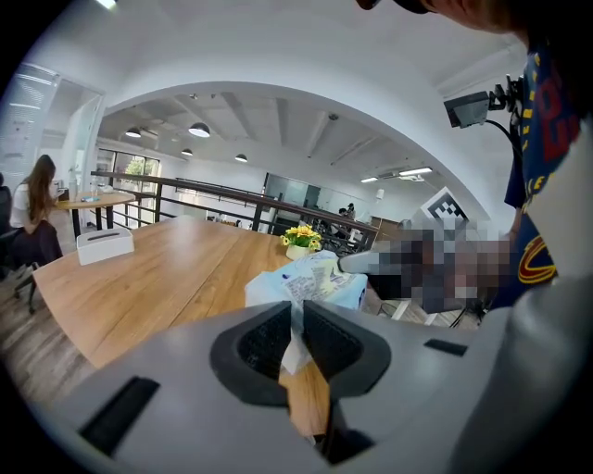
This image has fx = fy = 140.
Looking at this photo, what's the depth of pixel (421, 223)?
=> Depth: 0.5 ft.
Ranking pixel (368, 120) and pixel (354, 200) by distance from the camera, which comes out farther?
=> Pixel (354, 200) lies farther out.
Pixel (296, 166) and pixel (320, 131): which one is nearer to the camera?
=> The closer one is pixel (320, 131).
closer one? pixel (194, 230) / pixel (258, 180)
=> That would be pixel (194, 230).
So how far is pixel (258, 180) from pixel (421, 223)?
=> Around 21.2 ft.
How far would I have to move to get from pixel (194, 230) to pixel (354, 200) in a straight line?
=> Looks like 22.0 ft.
